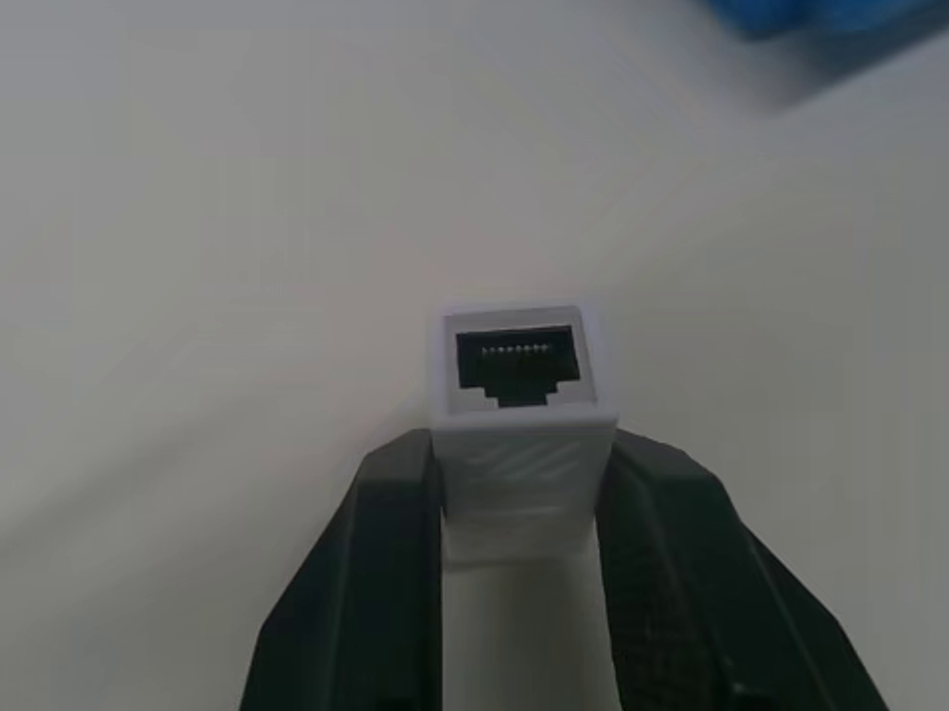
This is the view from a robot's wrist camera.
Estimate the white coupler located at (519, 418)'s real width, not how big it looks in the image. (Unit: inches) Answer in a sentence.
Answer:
The physical width of the white coupler located at (519, 418) comes out to 0.8 in.
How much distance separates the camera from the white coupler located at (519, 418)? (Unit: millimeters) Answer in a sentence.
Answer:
The range from the camera to the white coupler located at (519, 418) is 84 mm.
